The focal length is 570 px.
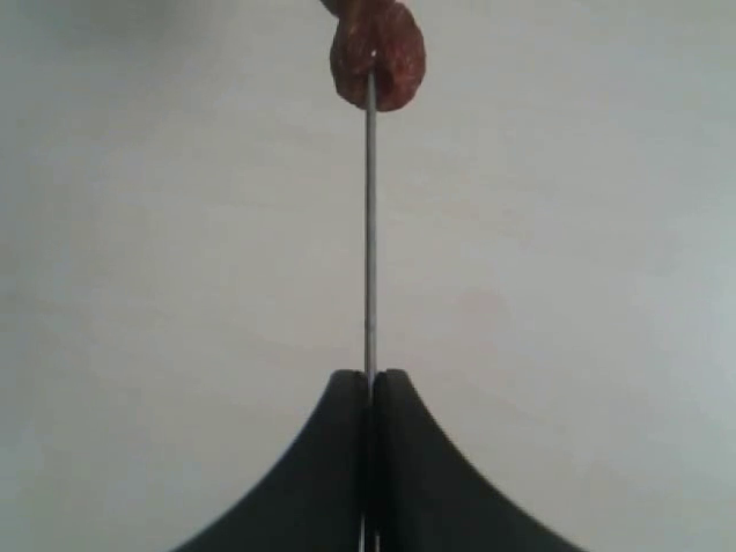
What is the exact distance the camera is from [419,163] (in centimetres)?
22.6

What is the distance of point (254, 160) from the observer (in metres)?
0.22

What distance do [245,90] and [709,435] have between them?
0.778 feet

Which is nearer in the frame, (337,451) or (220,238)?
(337,451)

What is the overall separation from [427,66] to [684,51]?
0.10 metres

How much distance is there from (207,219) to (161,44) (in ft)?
0.23

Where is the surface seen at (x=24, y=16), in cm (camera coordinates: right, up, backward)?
(-13.0, 9.9, -21.5)

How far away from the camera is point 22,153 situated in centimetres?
22.1

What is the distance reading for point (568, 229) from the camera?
231 mm

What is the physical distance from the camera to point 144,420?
0.775 ft

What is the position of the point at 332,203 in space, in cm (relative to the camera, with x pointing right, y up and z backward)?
(-1.4, 2.9, -22.7)

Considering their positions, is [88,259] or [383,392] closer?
[383,392]

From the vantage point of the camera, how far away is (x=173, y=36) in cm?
21.7

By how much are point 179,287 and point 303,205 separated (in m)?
0.06

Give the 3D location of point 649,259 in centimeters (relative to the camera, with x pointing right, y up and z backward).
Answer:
(11.5, 0.7, -23.4)

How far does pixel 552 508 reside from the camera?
24.7 cm

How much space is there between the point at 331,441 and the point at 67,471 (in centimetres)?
19.8

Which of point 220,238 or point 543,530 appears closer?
point 543,530

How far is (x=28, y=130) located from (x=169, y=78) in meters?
0.06

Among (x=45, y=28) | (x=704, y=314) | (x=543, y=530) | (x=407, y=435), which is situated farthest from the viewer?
(x=704, y=314)

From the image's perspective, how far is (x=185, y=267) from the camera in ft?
0.75

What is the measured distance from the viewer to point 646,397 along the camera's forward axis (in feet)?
0.79

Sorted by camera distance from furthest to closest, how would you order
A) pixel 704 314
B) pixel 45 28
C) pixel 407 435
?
pixel 704 314 > pixel 45 28 > pixel 407 435
